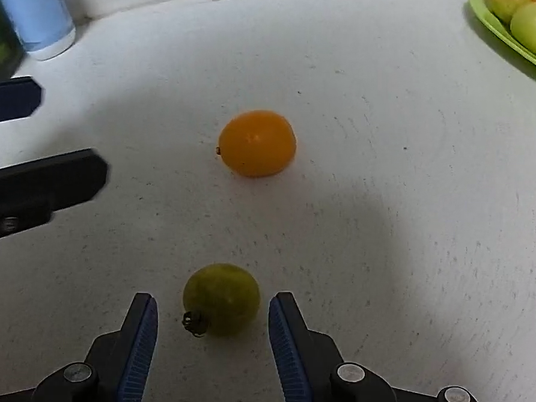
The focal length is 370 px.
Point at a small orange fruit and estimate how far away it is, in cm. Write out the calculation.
Location: (259, 143)
Edge pixels: (218, 143), (295, 143)
Apparent size = 295 - 218 = 77 px
Real size ~ 3.8 cm
Distance = focal length * real size / apparent size = 370 * 3.8 / 77 = 18.3 cm
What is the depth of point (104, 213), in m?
0.19
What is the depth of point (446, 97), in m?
0.21
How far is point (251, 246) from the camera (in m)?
0.17
